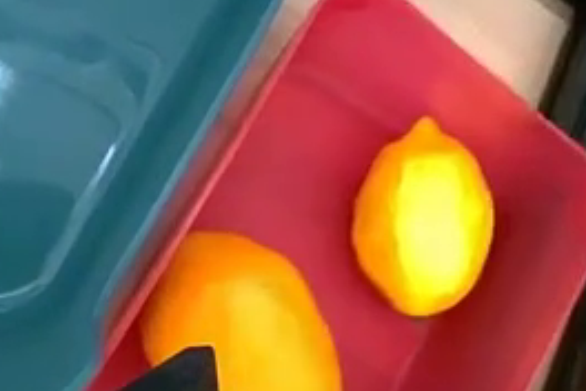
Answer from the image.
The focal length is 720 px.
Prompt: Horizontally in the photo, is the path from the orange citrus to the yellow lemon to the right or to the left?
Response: Right

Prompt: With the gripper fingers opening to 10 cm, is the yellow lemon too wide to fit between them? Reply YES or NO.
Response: NO

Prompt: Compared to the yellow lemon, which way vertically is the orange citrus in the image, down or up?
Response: Down

